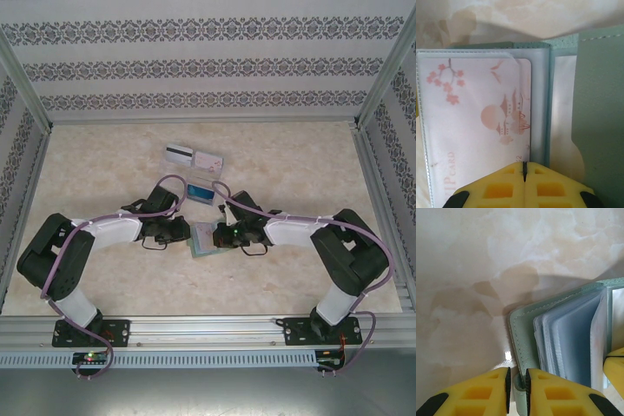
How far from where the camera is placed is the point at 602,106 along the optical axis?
6.6cm

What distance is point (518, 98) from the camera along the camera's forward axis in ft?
0.282

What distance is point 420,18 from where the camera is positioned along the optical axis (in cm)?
14.5

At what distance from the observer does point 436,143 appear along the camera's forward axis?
9.7cm

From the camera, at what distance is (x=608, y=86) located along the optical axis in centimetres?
6.4

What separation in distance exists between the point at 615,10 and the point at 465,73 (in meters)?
0.072

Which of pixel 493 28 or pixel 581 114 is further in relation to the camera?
pixel 493 28

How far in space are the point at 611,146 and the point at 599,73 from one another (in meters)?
0.028

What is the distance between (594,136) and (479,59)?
6.2 centimetres

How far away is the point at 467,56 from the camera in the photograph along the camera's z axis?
86mm

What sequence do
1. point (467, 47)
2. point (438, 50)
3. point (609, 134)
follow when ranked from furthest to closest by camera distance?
point (467, 47)
point (438, 50)
point (609, 134)

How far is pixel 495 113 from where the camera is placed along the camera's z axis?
0.089 metres

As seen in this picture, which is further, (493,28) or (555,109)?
(493,28)

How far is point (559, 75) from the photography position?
8.2 centimetres

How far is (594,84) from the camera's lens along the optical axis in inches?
2.67

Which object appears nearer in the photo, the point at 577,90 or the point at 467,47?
the point at 577,90

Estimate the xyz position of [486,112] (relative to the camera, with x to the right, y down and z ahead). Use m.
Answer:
(-0.017, 0.004, 0.090)

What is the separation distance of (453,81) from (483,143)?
0.035m

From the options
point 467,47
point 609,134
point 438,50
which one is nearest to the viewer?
point 609,134

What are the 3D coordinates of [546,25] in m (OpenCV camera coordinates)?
(0.013, -0.039, 0.087)

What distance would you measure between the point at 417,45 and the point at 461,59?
9.2 centimetres

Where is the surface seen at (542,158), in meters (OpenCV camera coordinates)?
(0.012, 0.029, 0.092)
